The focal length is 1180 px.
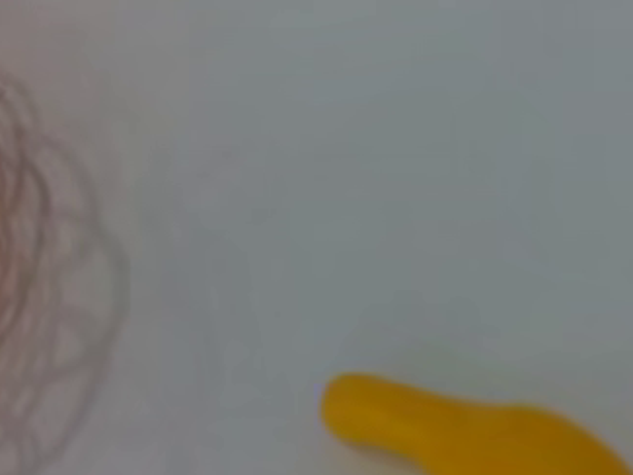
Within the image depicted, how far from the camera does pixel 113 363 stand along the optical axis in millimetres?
273

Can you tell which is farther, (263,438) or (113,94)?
(113,94)

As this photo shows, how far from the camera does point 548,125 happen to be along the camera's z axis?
1.002 feet

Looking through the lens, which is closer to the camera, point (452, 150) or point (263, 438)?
point (263, 438)

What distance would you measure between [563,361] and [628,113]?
78 mm

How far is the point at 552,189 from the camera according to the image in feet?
0.958

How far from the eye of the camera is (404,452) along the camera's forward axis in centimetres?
24.0

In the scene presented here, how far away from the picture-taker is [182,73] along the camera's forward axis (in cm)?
33.0

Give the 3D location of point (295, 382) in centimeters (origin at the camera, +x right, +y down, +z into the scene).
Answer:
(-0.5, 3.3, 26.4)

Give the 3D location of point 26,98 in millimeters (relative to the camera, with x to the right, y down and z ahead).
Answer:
(-81, -39, 330)

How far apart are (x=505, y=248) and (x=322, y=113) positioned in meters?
0.065

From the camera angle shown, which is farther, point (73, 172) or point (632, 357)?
point (73, 172)

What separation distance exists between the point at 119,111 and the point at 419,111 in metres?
0.082

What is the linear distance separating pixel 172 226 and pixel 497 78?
0.096 metres

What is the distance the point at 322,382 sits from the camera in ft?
0.863

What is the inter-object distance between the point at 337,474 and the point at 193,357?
0.046m

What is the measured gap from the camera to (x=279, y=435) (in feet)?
0.842

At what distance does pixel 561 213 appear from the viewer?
0.287 m

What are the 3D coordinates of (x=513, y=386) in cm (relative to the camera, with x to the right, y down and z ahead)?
(4.3, 3.3, 25.9)

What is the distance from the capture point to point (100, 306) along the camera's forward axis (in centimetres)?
28.3

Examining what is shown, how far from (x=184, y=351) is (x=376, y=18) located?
120mm
